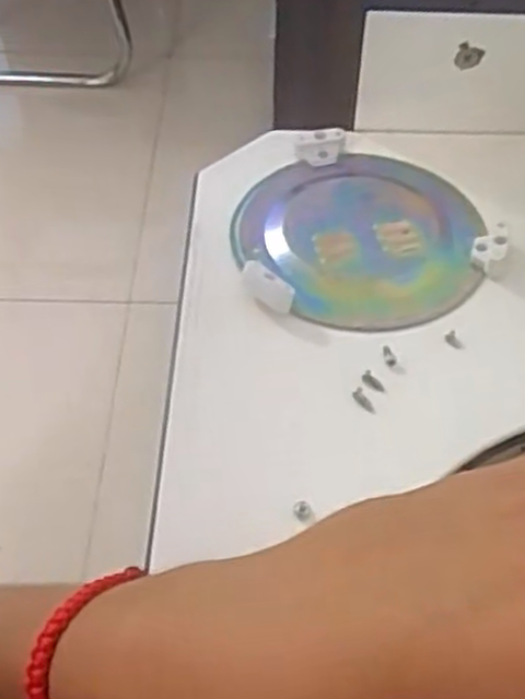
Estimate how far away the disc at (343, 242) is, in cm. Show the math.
Edge pixels: (229, 232), (486, 232)
Real size ≈ 16.0 cm
Size in the image = 486 − 229 = 257 px
Focal length ≈ 830 px
Distance from the camera = focal length × real size ÷ size in the image = 830 × 16.0 ÷ 257 = 51.7 cm
